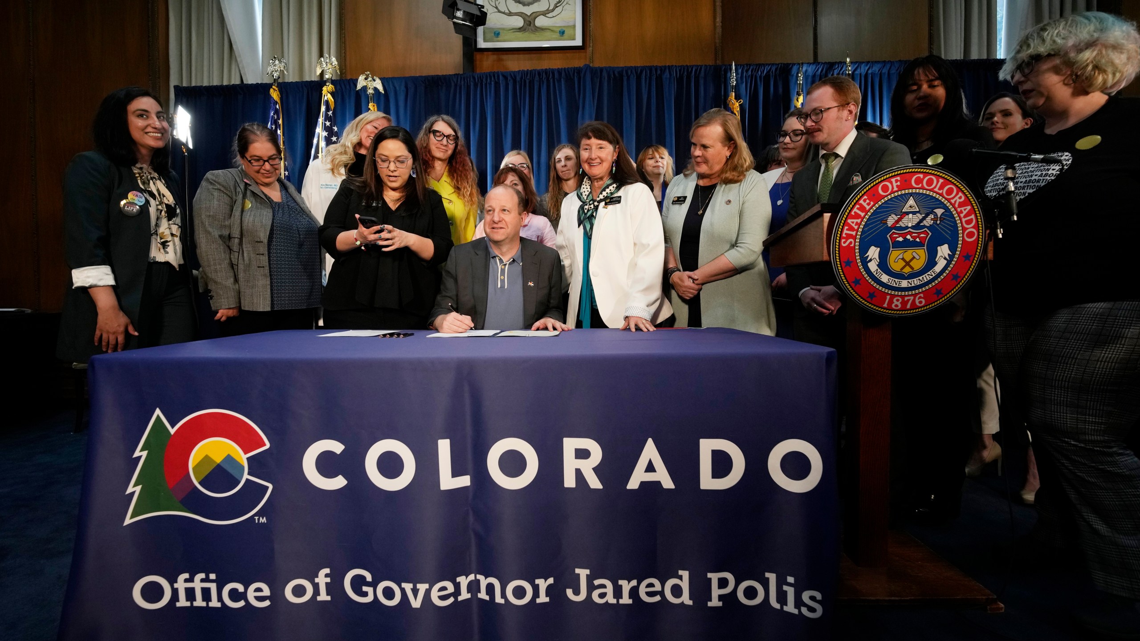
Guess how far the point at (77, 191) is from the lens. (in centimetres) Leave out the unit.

235.6

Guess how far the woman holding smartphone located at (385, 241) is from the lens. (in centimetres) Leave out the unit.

237.3

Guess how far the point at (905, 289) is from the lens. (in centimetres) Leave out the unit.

169.3

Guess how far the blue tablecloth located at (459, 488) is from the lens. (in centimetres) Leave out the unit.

154.5

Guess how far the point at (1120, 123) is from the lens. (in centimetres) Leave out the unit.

177.1

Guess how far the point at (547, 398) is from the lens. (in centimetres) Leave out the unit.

153.8

